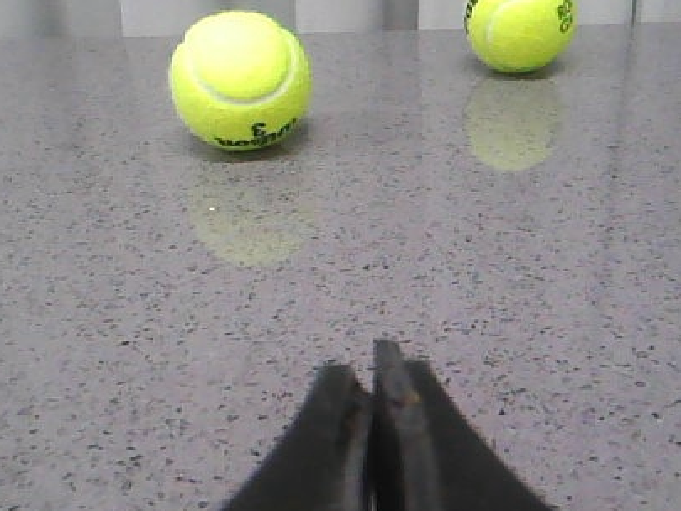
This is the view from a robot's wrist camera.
- How far is point (26, 368) from me, looking through this camera? Roughly is fine.
- 11 inches
- How far is point (254, 377) from me, looking through this camera? Roughly is fine.
- 10 inches
- How far is point (241, 187) from me, looking through this camera? Roughly is fine.
- 15 inches
- How far is point (417, 363) from me, looking through this camera? Roughly is fine.
- 5 inches
- How far is point (142, 51) from me, looking through this camera? Roughly is fine.
- 24 inches
- How far is point (63, 123) from me, looking through this camera? Roughly is fine.
- 19 inches
- Looking at this photo, what's the depth of point (142, 335)? Roughly is fine.
- 11 inches
- Point (26, 368) from point (142, 51), distance? Roughly is fine.
- 16 inches
